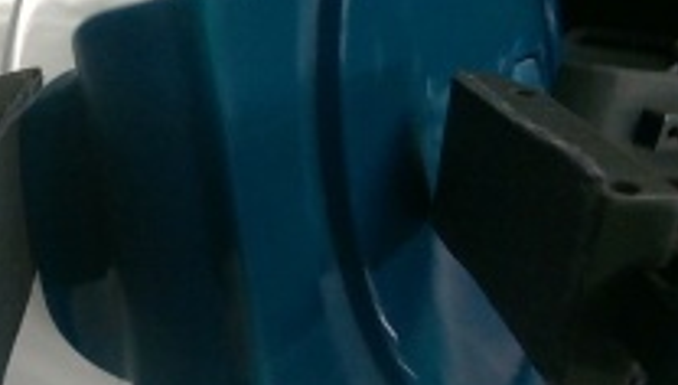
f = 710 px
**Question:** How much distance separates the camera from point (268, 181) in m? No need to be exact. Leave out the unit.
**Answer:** 0.08

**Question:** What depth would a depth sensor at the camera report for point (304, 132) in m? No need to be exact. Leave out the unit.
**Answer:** 0.09

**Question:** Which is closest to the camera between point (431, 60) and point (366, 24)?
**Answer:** point (366, 24)

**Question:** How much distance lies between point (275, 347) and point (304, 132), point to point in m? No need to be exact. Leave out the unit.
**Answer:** 0.03

